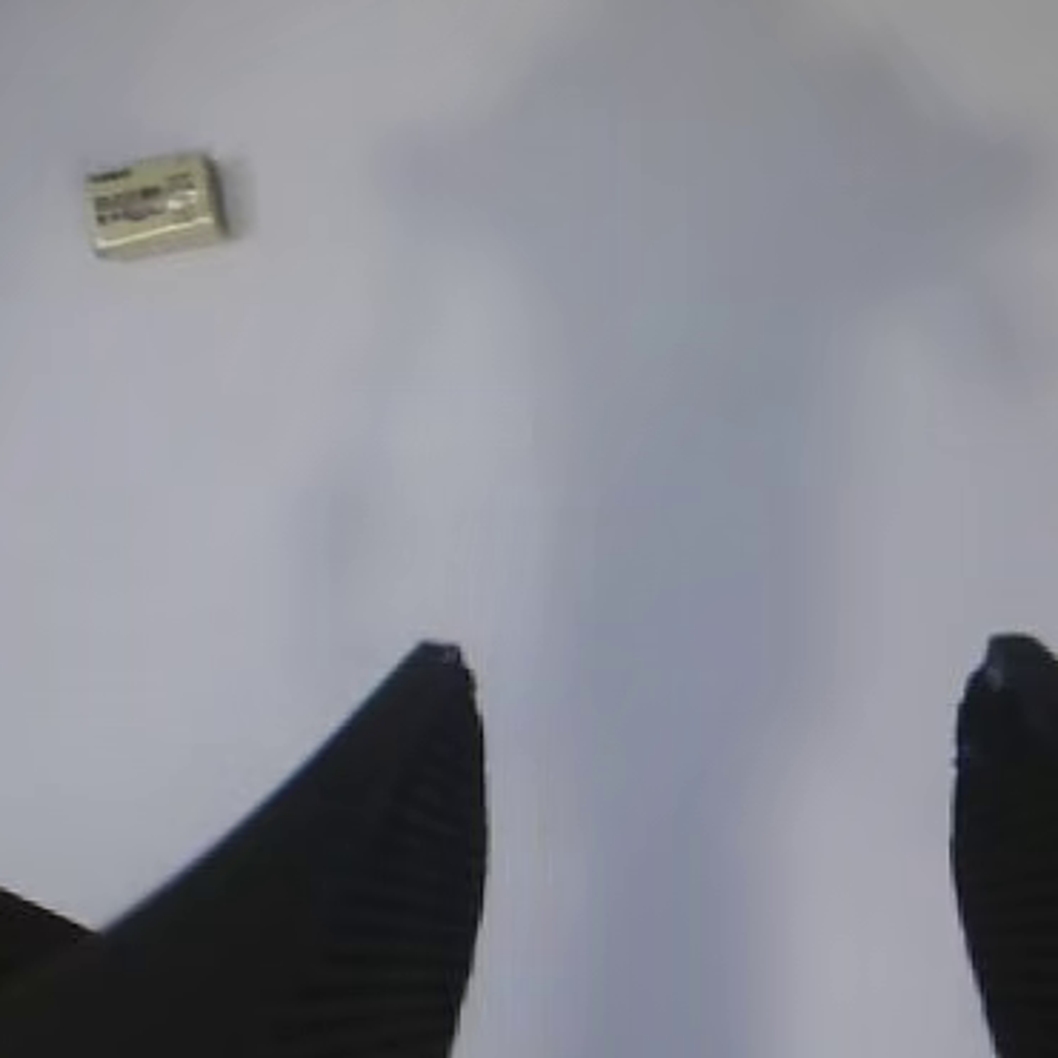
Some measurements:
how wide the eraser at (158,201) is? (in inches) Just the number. 1.4
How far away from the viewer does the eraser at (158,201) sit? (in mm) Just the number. 369
